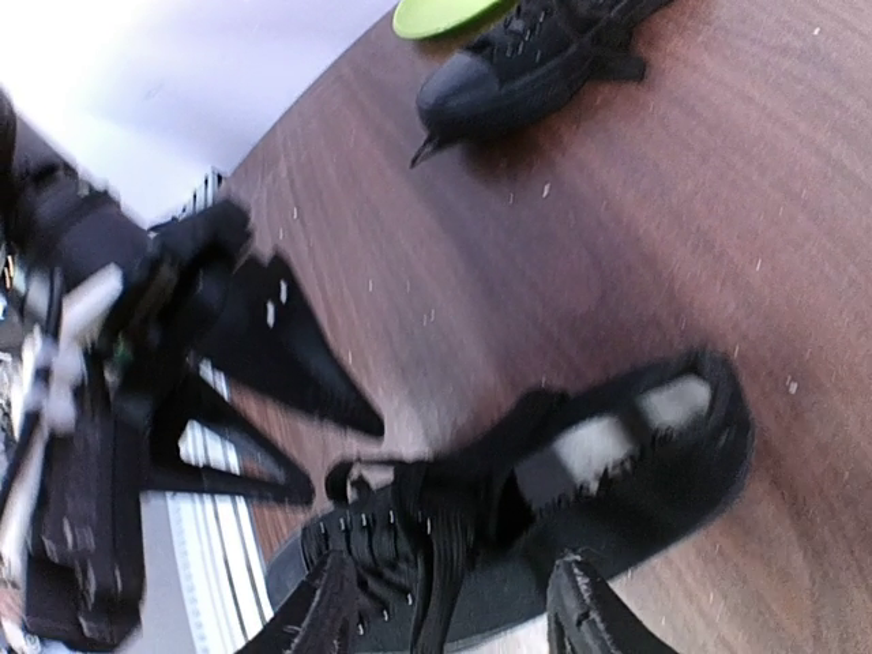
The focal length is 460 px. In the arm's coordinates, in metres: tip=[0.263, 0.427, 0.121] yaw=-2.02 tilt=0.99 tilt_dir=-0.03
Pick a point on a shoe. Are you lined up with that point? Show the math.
Shoe: at (483, 532)
Going straight down, the gripper lands at: (586, 545)
Error right in the image ≈ -0.017 m
Error up in the image ≈ 0.010 m
Image right, in the arm's axes = (cos(yaw), sin(yaw)) = (cos(-2.02), sin(-2.02)) = (-0.434, -0.901)
Image up, in the arm's axes = (-sin(yaw), cos(yaw)) = (0.901, -0.434)
Move = error right · image right + error up · image up = -0.017 · (-0.434, -0.901) + 0.010 · (0.901, -0.434) = (0.016, 0.011) m
Target = tip + move = (0.263, 0.427) + (0.016, 0.011) = (0.279, 0.438) m
Distance to move = √(0.016² + 0.011²) = 0.019 m
Lined up (within 0.02 m)? 0.019 < 0.02, so yes
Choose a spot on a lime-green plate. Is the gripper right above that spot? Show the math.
Lime-green plate: at (418, 19)
Going straight down, the gripper lands at: (586, 545)
Error right in the image ≈ -0.072 m
Error up in the image ≈ 0.435 m
Image right, in the arm's axes = (cos(yaw), sin(yaw)) = (cos(-2.02), sin(-2.02)) = (-0.434, -0.901)
Image up, in the arm's axes = (-sin(yaw), cos(yaw)) = (0.901, -0.434)
Move = error right · image right + error up · image up = -0.072 · (-0.434, -0.901) + 0.435 · (0.901, -0.434) = (0.423, -0.124) m
Target = tip + move = (0.263, 0.427) + (0.423, -0.124) = (0.686, 0.303) m
Distance to move = √(0.423² + (-0.124)²) = 0.441 m
Lined up (within 0.02 m)? 0.441 ≥ 0.02, so no
